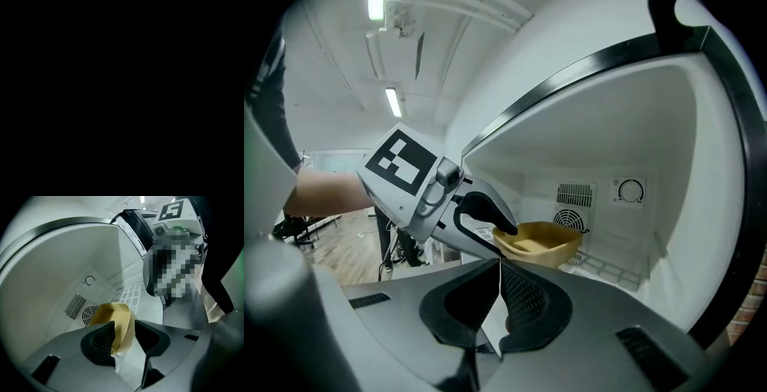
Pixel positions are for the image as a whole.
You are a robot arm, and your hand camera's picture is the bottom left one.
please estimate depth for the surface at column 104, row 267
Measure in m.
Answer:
0.221 metres
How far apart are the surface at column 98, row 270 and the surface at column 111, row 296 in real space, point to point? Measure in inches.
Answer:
5.6 inches
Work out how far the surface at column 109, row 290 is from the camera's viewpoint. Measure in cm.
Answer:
30.5 centimetres
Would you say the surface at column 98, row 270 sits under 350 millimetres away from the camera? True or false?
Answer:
true
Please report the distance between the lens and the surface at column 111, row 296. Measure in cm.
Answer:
30.9 centimetres
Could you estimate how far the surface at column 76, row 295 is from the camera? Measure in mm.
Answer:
196 millimetres
